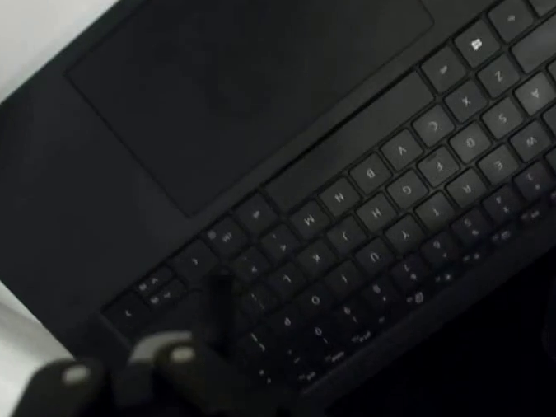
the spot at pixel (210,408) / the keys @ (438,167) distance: 9 inches
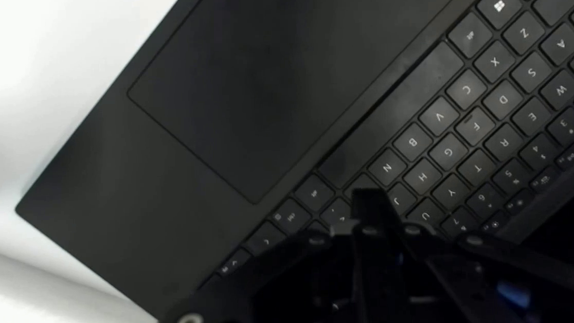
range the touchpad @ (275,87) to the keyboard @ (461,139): 4 inches
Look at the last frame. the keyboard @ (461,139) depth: 8 inches
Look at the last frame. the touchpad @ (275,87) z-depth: 8 inches
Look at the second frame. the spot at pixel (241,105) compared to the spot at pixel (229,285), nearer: the spot at pixel (229,285)
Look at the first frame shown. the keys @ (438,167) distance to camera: 12 inches
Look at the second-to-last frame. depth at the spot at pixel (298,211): 12 inches
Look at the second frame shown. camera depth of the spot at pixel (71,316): 9 inches
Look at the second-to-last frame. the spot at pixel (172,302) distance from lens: 12 inches
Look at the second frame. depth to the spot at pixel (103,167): 8 inches
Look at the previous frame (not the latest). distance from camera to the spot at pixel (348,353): 13 inches
